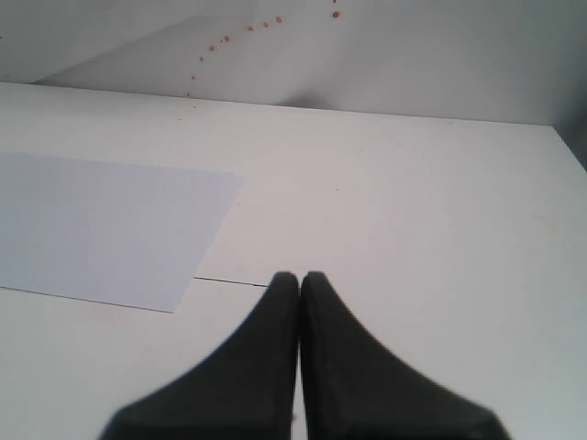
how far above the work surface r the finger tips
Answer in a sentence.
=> The fingertips are 17 cm off the work surface.
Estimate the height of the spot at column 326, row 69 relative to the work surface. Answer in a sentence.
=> The spot at column 326, row 69 is 6 cm above the work surface.
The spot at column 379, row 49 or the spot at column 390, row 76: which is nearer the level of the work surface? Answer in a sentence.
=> The one that's lower is the spot at column 390, row 76.
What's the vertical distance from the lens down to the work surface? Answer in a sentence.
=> The lens's height over the work surface is 27 cm.
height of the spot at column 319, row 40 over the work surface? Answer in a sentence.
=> Measured up from the work surface, the spot at column 319, row 40 is at 10 cm.
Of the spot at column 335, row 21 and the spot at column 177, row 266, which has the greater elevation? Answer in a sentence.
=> Of the spot at column 335, row 21 and the spot at column 177, row 266, the spot at column 335, row 21 is higher.
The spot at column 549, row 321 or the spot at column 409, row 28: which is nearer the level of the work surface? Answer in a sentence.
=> Of the spot at column 549, row 321 and the spot at column 409, row 28, the spot at column 549, row 321 is lower.
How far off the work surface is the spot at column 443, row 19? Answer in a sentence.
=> The spot at column 443, row 19 is 14 cm above the work surface.
